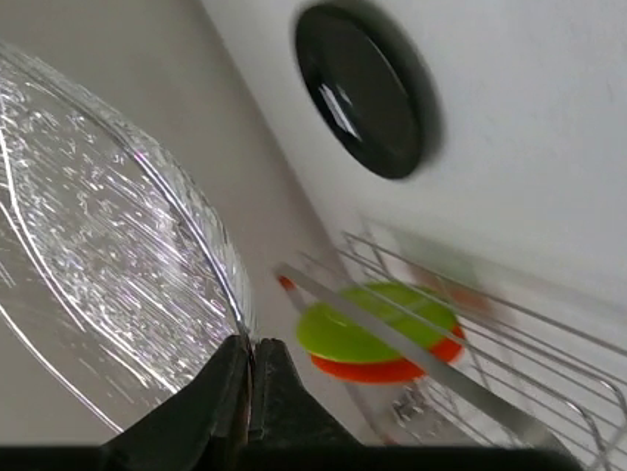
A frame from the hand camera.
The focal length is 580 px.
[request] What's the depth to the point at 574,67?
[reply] Close to 0.291 m.
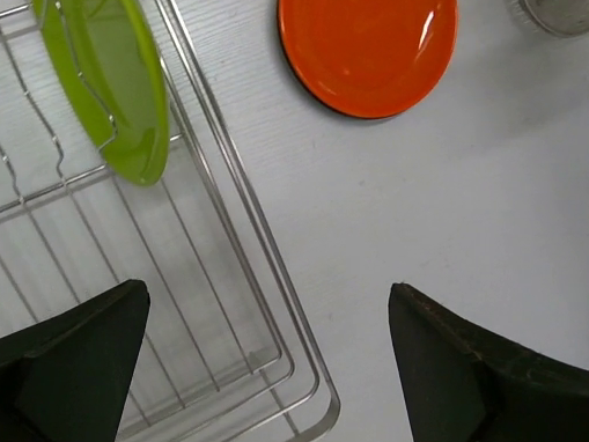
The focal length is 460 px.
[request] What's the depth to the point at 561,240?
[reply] Close to 0.475 m.
